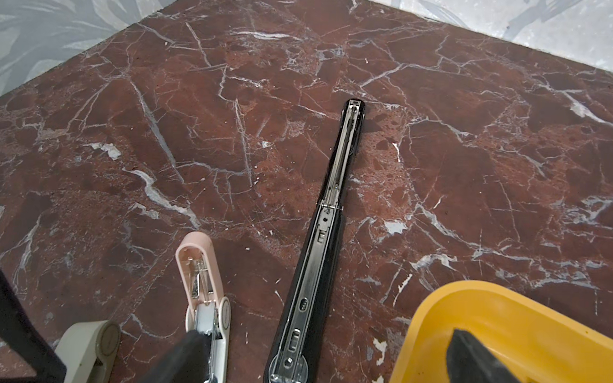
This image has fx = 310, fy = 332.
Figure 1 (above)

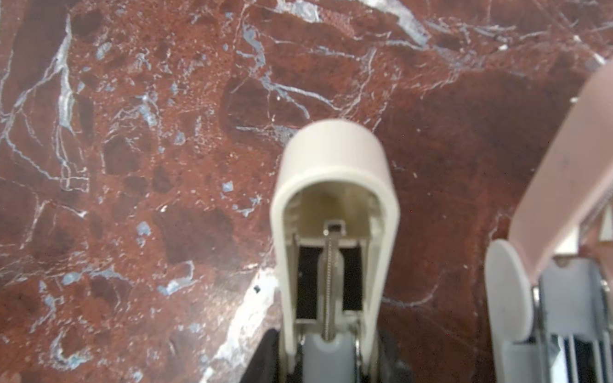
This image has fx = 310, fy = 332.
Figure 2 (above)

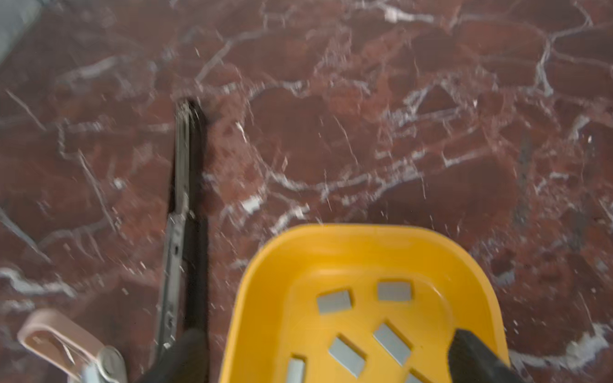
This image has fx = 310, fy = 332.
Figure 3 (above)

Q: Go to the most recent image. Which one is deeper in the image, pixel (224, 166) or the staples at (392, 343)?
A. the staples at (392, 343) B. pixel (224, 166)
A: B
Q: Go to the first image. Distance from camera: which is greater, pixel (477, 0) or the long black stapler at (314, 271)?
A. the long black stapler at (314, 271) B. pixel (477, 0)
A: B
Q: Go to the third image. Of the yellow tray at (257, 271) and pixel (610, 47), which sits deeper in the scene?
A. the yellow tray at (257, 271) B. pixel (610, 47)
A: B
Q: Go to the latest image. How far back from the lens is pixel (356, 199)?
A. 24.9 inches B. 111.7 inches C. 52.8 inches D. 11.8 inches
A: D
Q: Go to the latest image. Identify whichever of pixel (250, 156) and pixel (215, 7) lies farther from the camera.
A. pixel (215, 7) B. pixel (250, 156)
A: A
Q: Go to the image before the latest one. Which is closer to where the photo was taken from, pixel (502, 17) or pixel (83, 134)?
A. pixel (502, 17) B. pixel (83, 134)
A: A
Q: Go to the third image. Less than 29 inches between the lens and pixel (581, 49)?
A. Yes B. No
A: A
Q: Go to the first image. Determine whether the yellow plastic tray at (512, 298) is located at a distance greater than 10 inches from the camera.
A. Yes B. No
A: B
